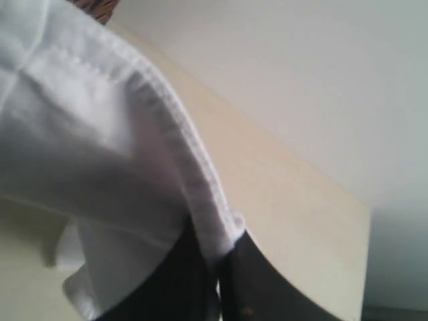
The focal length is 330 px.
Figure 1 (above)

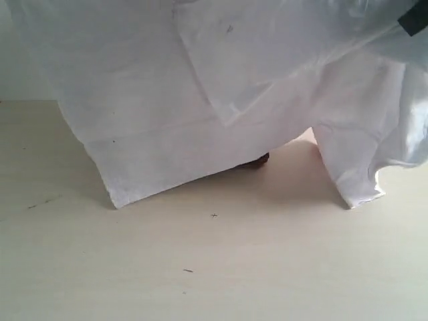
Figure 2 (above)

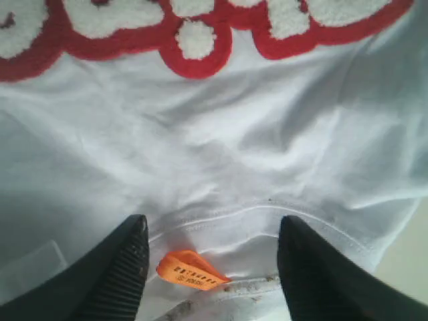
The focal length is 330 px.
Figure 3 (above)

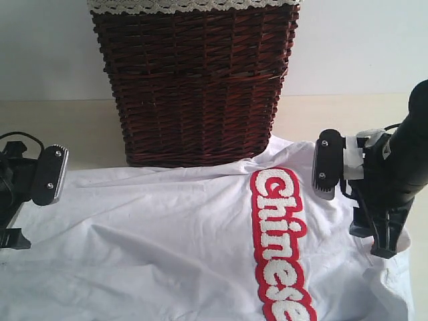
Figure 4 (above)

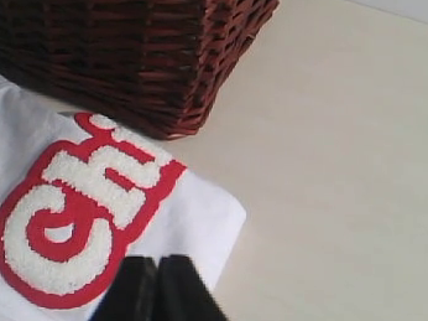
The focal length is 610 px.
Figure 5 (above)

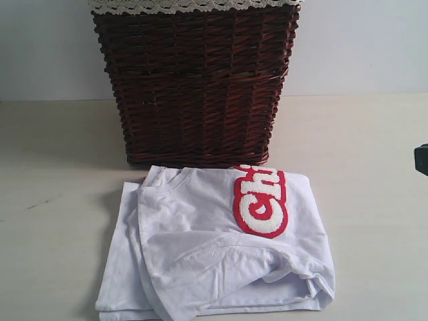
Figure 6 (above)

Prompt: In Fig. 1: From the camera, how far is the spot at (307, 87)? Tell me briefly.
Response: Maybe 51.2 centimetres.

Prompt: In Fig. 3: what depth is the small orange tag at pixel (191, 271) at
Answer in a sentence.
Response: Its depth is about 17.1 centimetres.

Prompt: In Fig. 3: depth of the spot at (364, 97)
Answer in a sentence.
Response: I'd estimate 19.9 centimetres.

